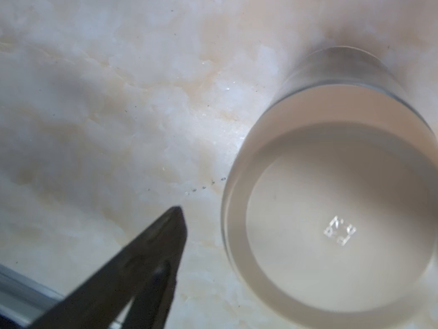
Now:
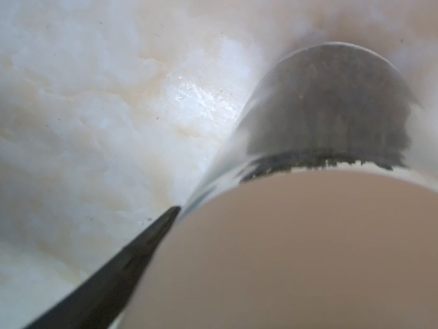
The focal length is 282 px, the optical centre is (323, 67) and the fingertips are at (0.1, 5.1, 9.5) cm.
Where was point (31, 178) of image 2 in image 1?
[107, 154]
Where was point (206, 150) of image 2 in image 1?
[242, 131]
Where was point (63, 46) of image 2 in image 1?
[146, 51]
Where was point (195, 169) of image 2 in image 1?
[233, 147]
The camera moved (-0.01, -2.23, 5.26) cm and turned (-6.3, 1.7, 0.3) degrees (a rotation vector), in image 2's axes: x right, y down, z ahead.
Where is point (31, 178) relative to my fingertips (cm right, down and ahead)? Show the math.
Same point in image 1: (107, 154)
Lens distortion: small
Without the rotation = (107, 154) rotated by (6.3, -1.7, -0.3) degrees = (100, 124)
Shift in x = 100 - 31 = 69 px
Pixels from centre = 100 - 323 = -223 px
Depth = (focal length * move right - pixels from centre * move ahead) / shift = (282 * (-0.01) - (-223) * 5.26) / 69 = (-2.82 - (-1172.98)) / 69 = 1170.16 / 69 = 17.0 cm
Right of the camera: about -17.6 cm
Down from the camera: about 6.3 cm
From the fingertips = (right, down, depth) - fingertips = (-17.6, 6.3, 17.0) - (0.1, 5.1, 9.5) = (-17.7, 1.2, 7.5) cm
Would closing now pinch that exact spot? no
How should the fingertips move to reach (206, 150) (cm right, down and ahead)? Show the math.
Same point in image 1: (242, 131)
Lens distortion: small
Without the rotation = (242, 131) rotated by (6.3, -1.7, -0.3) degrees = (235, 100)
Shift in y = 100 - 150 = -50 px
Pixels from centre = 100 - 67 = 33 px
Depth = (focal length * move down - pixels from centre * move ahead) / shift = (282 * (-2.23) - 33 * 5.26) / (-50) = (-628.86 - 173.58) / (-50) = -802.44 / (-50) = 16.0 cm
Right of the camera: about -6.7 cm
Down from the camera: about 4.4 cm
From the fingertips = (right, down, depth) - fingertips = (-6.7, 4.4, 16.0) - (0.1, 5.1, 9.5) = (-6.8, -0.7, 6.5) cm
Would closing now pinch that exact spot? no
